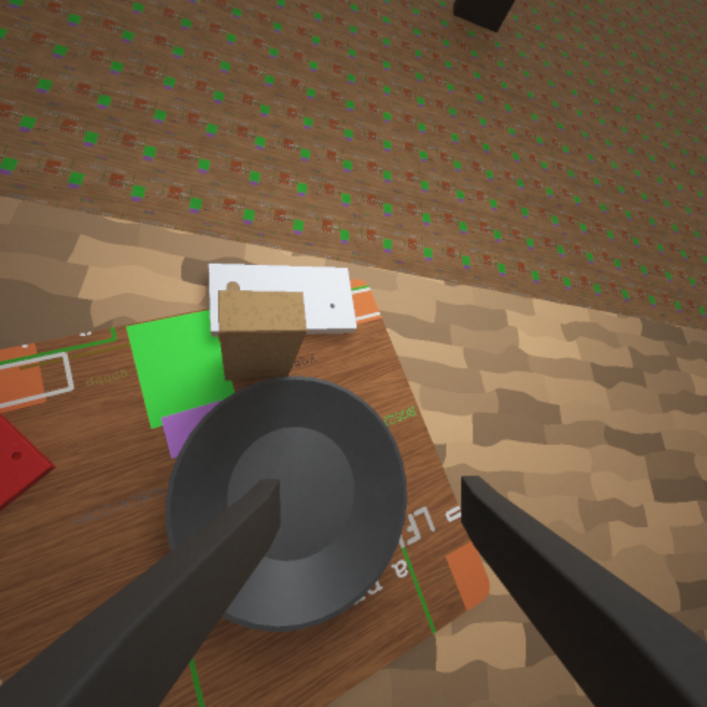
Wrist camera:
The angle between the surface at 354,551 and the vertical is 58°.
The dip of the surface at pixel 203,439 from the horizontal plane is 34°.
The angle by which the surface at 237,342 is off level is 90°.
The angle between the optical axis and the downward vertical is 25°.
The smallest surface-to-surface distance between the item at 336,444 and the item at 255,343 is 0.5 cm.
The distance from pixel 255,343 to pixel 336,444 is 12.0 cm.
